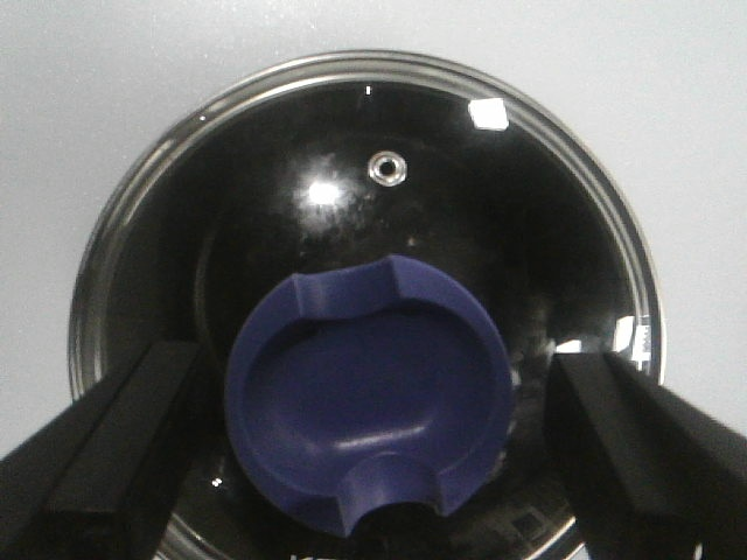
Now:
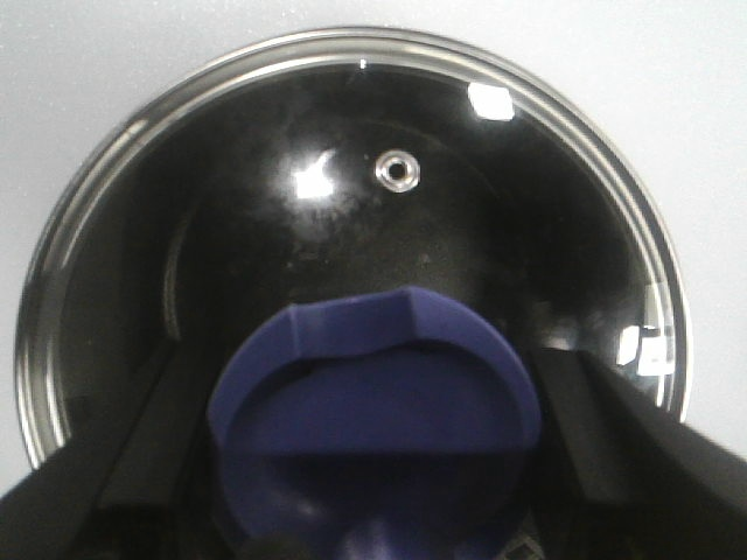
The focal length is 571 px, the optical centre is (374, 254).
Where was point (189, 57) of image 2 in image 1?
[212, 88]
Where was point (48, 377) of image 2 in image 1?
[97, 358]
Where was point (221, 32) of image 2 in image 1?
[239, 65]
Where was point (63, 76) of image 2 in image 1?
[103, 109]
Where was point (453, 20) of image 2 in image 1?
[445, 45]
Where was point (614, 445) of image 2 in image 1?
on the gripper
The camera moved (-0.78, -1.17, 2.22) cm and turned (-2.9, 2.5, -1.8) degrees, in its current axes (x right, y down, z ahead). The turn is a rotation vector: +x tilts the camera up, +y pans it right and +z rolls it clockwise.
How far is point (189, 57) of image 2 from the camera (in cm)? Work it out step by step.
Match in image 1: (212, 88)
Lens distortion: small
Without the rotation = (212, 88) rotated by (2.9, -2.5, 1.8) degrees = (188, 48)
Shift in y = 48 − 57 = -9 px, too small to triangulate
Depth by eye ≈ 22.0 cm
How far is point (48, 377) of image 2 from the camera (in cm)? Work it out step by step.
Match in image 1: (97, 358)
Lens distortion: small
Without the rotation = (97, 358) rotated by (2.9, -2.5, 1.8) degrees = (65, 321)
Shift in y = 321 − 377 = -56 px
Pixels from centre = 321 − 254 = 67 px
Depth = (focal length × move down − pixels from centre × move ahead) ÷ shift = (571 × (-1.17) − 67 × 2.22) ÷ (-56) = (-668.07 − 148.74) ÷ (-56) = -816.81 ÷ (-56) = 14.6 cm
